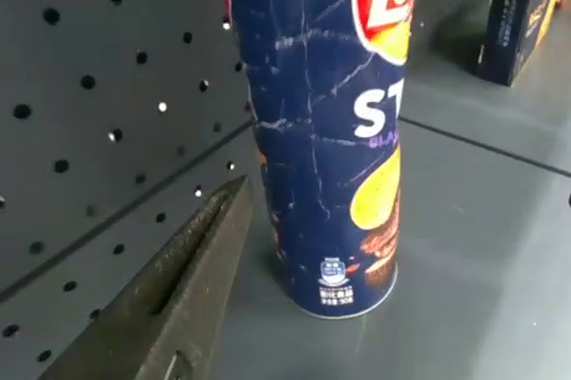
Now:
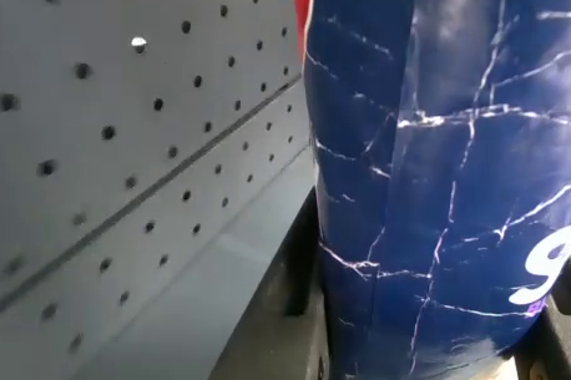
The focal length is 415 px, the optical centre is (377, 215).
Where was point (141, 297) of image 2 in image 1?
hidden
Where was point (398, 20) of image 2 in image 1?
moved
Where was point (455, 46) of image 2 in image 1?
moved
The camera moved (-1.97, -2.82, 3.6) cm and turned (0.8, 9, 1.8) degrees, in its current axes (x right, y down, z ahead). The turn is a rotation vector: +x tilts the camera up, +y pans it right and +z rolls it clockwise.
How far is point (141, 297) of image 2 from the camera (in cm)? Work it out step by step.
Same point in image 1: hidden, so can't triangulate
Depth by eye ≈ 19.9 cm
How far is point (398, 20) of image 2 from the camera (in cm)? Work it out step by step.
Same point in image 1: it moved, so can't triangulate
Depth by eye ≈ 4.4 cm
